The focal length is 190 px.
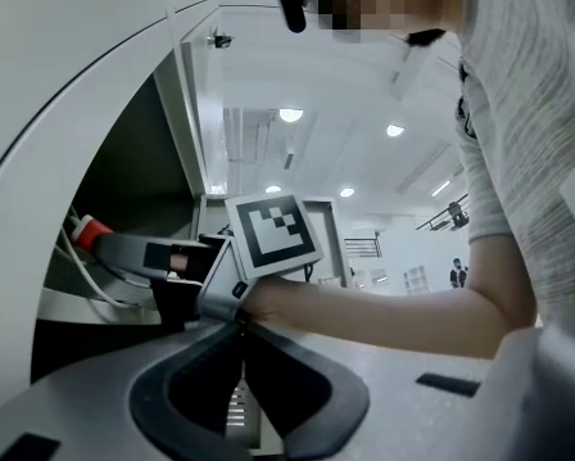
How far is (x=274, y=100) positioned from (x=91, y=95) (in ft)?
5.641

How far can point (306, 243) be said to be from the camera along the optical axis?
149 mm

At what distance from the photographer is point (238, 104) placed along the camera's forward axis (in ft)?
4.452

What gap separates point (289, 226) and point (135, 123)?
0.764ft

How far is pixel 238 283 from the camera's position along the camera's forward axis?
4.90 inches

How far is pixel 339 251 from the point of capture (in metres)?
0.354

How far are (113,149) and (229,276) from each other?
277 mm

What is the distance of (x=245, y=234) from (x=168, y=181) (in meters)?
0.262

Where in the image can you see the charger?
(94,233)

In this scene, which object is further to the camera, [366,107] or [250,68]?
[366,107]

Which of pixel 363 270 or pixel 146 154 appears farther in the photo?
pixel 363 270

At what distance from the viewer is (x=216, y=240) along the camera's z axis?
134mm

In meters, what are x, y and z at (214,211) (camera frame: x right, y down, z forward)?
(-0.133, -0.037, 0.340)

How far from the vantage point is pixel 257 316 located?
138 mm

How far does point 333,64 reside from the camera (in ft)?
4.291

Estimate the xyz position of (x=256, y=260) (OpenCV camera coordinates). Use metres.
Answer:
(-0.021, 0.020, 0.131)

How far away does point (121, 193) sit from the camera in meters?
0.301

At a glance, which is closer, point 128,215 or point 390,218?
point 128,215
